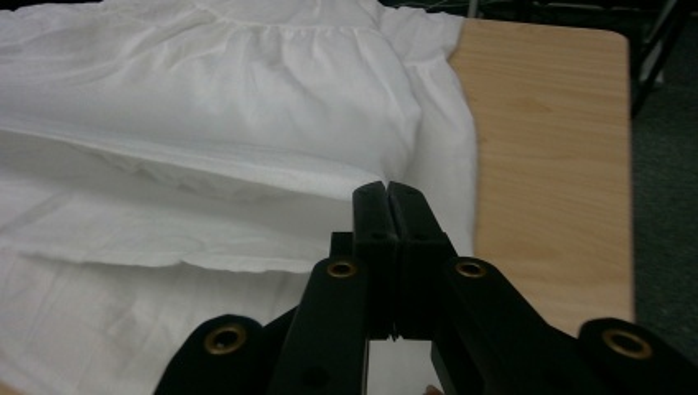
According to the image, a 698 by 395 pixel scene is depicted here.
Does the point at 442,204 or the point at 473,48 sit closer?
the point at 442,204

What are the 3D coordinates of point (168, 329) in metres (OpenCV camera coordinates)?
(-0.110, 0.081, 0.217)

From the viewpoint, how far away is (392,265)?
3.16 inches

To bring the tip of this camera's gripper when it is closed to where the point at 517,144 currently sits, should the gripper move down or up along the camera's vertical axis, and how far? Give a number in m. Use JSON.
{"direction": "up", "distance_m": 0.051}

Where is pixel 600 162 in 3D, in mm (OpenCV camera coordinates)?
(196, -27, 276)

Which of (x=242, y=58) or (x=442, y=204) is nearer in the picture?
(x=442, y=204)

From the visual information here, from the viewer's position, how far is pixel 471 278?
0.07m

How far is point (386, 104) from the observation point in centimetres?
32.9

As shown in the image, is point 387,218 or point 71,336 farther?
point 71,336

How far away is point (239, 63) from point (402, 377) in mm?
343

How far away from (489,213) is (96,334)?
0.27 m

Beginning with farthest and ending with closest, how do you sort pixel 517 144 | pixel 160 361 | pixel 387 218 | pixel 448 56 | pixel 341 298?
pixel 448 56 > pixel 517 144 > pixel 160 361 > pixel 387 218 > pixel 341 298

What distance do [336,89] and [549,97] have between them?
0.20m

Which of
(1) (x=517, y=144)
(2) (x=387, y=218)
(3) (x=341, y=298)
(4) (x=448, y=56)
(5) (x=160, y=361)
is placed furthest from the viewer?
(4) (x=448, y=56)

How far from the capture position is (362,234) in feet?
0.27

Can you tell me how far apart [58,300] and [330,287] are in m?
0.25

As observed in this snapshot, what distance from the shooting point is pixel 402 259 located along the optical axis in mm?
80

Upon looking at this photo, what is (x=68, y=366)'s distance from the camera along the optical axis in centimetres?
20.5

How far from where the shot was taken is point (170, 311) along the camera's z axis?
0.22 metres

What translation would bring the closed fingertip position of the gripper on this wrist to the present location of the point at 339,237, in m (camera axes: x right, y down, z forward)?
(-0.011, 0.004, -0.019)

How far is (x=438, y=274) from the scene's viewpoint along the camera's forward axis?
7.4cm

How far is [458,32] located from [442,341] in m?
0.44

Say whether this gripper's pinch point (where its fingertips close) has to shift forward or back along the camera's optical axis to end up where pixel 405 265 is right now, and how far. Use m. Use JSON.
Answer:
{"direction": "back", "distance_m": 0.033}

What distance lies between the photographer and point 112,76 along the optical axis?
1.260 ft

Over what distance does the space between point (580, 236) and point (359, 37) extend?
301 mm

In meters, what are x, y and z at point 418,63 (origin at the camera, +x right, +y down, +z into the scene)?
(0.076, -0.144, 0.385)

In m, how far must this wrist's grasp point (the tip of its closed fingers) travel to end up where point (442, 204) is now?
0.16
